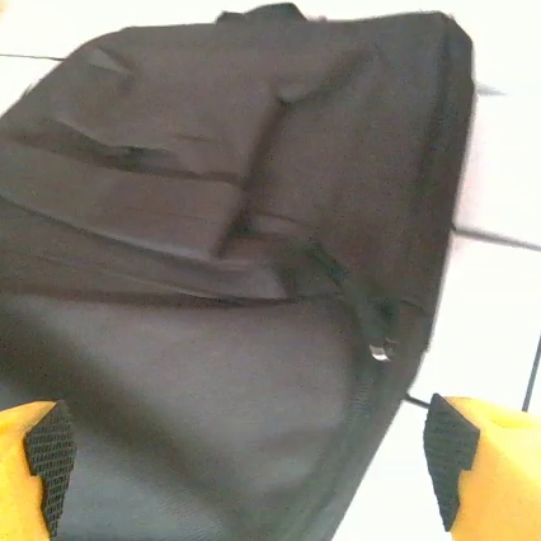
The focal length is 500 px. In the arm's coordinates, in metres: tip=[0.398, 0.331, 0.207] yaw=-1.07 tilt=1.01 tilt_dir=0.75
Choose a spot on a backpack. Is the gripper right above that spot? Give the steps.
Backpack: at (188, 245)
Going straight down, the gripper lands at: (393, 478)
Error right in the image ≈ -0.072 m
Error up in the image ≈ 0.106 m
Image right, in the arm's axes = (cos(yaw), sin(yaw)) = (cos(-1.07), sin(-1.07)) = (0.480, -0.877)
Image up, in the arm's axes = (-sin(yaw), cos(yaw)) = (0.877, 0.480)
Move = error right * image right + error up * image up = -0.072 * (0.480, -0.877) + 0.106 * (0.877, 0.480) = (0.058, 0.114) m
Goal = tip + move = (0.398, 0.331) + (0.058, 0.114) = (0.456, 0.445) m
Distance to move = sqrt(0.058^2 + 0.114^2) = 0.128 m
Lined up (within 0.02 m)? 0.128 >= 0.02, so no
